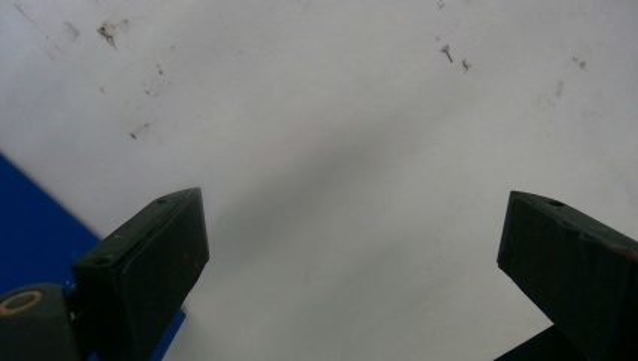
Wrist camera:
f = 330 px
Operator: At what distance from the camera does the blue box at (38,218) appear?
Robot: 16.8 cm
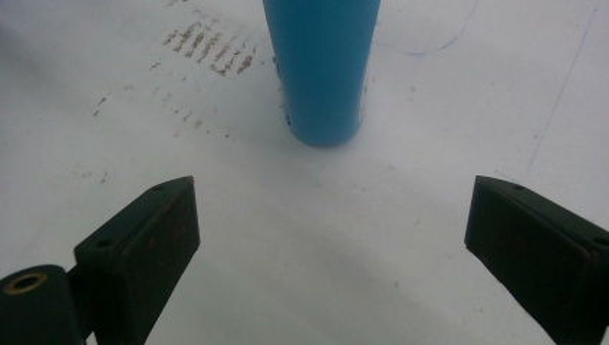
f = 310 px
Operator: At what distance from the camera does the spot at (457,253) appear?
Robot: 18.3 cm
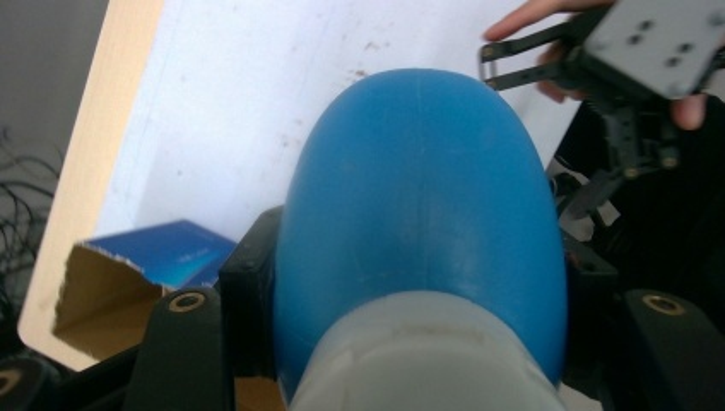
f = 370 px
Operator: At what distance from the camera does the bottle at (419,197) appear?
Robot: 6.9 cm
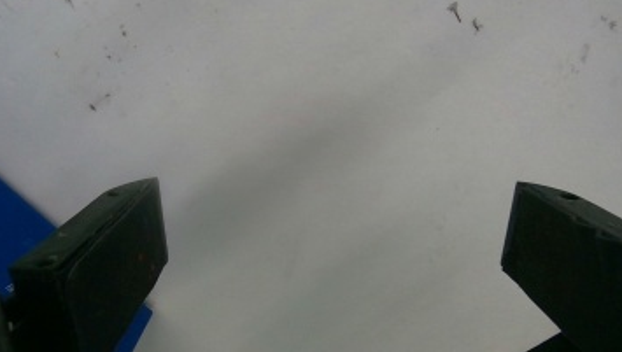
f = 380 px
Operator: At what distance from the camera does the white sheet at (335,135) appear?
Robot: 18.5 cm
